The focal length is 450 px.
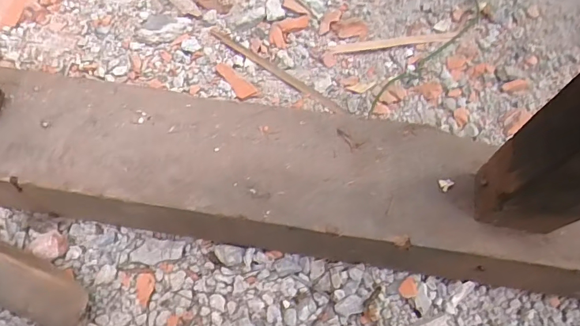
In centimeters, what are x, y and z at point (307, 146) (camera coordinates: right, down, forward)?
(1.6, -1.6, 43.0)

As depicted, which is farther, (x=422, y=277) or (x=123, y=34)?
(x=123, y=34)

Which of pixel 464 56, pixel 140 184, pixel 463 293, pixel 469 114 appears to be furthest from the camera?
pixel 464 56

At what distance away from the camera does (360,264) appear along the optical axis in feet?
1.457

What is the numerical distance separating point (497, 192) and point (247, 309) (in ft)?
0.830

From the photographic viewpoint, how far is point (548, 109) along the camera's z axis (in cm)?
29.1

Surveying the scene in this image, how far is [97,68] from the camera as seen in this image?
1.886ft

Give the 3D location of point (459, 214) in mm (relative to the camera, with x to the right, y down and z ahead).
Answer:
(149, 45, 397)

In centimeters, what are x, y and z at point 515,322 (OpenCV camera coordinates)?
(22.1, 15.7, 44.5)

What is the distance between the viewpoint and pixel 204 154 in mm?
423

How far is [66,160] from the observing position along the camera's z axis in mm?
421

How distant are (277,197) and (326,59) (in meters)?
0.262

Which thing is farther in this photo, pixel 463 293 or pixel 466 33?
pixel 466 33

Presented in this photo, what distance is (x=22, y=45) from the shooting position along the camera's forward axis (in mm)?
597

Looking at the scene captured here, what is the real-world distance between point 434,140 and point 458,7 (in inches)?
11.63

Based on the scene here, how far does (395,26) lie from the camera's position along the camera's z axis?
24.82 inches

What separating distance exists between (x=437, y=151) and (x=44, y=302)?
38.2 cm

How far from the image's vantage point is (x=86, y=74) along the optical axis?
0.572m

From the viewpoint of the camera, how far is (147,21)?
61.4 centimetres

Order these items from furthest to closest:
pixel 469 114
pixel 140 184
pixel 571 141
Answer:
pixel 469 114
pixel 140 184
pixel 571 141

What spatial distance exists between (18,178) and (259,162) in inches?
8.66

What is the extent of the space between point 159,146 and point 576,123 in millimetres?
334
